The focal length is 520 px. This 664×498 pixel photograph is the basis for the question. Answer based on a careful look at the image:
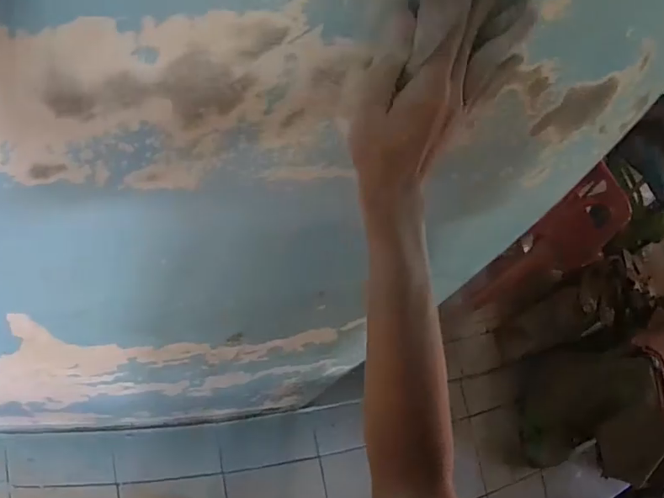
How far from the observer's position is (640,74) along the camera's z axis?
1.470 feet

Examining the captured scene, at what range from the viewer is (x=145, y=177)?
1.236 feet

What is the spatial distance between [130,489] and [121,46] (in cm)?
131.2

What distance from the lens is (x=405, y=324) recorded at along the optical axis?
0.358m

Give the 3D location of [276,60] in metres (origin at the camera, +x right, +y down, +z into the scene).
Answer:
(-0.032, -0.118, 0.311)

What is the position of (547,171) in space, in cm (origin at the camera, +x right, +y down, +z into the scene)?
(26.5, -8.5, 58.5)

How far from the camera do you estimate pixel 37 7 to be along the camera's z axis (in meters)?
0.218

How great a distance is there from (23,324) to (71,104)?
391 mm

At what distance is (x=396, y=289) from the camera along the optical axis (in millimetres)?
357

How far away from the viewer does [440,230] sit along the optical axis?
64.9 cm

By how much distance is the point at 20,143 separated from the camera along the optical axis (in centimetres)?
30.2

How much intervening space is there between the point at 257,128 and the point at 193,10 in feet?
0.391

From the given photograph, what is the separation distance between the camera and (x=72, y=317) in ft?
1.864

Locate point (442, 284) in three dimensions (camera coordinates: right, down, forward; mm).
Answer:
(180, 57, 822)

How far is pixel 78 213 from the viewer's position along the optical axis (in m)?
0.399

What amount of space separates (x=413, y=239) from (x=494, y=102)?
0.530 feet

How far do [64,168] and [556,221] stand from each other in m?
2.007
